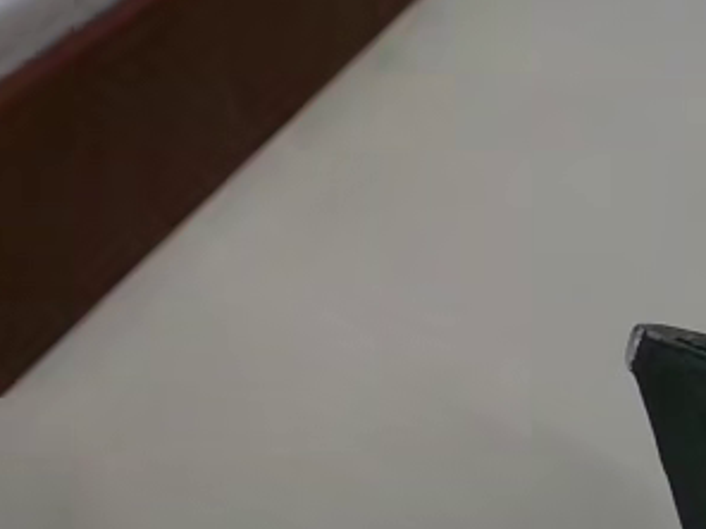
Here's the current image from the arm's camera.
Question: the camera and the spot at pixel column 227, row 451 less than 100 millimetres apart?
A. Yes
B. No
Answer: B.

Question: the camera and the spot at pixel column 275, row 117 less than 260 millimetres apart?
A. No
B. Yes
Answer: B.

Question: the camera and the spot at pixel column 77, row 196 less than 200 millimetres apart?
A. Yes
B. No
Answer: A.

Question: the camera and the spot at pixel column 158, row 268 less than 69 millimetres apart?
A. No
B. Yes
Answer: A.

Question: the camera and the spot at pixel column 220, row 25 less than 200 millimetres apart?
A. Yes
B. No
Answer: A.

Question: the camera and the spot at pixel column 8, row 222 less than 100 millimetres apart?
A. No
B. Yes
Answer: A.

